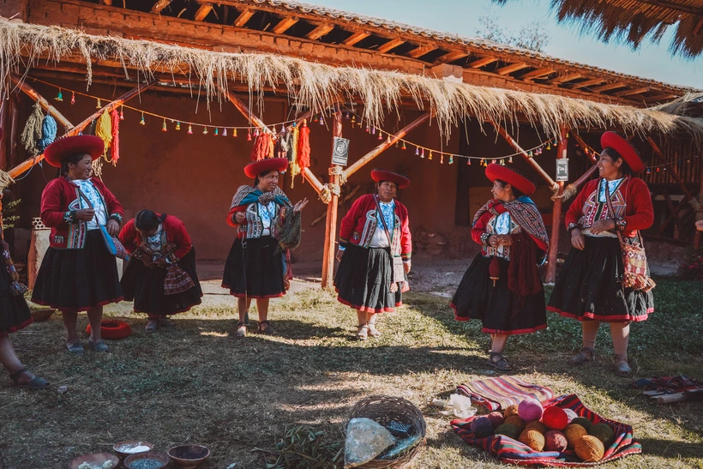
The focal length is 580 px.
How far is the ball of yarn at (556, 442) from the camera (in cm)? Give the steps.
Opposite edges: (545, 441), (567, 441)
True span ~ 12.4 cm
Span in pixels = 567 - 545 = 22 px
Depth = focal length * true span / span in pixels = 580 * 12.4 / 22 = 326.9 cm
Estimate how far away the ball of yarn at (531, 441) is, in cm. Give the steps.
Opposite edges: (522, 431), (544, 446)
True span ~ 14.7 cm
Span in pixels = sqrt((544 - 522)**2 + (446 - 431)**2) = 27 px
Depth = focal length * true span / span in pixels = 580 * 14.7 / 27 = 315.8 cm
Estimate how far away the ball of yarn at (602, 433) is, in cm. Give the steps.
Opposite edges: (591, 424), (612, 439)
True span ~ 14.3 cm
Span in pixels = sqrt((612 - 591)**2 + (439 - 424)**2) = 26 px
Depth = focal length * true span / span in pixels = 580 * 14.3 / 26 = 319.0 cm
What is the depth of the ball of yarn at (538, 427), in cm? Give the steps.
Opposite edges: (526, 424), (548, 429)
True span ~ 12.7 cm
Span in pixels = sqrt((548 - 526)**2 + (429 - 424)**2) = 23 px
Depth = focal length * true span / span in pixels = 580 * 12.7 / 23 = 320.3 cm
